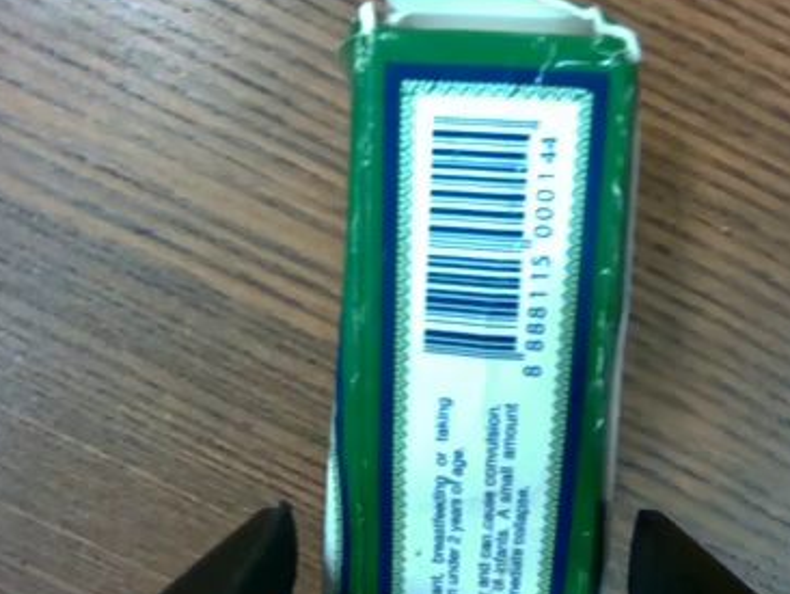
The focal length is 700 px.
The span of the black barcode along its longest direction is 0.02 m.
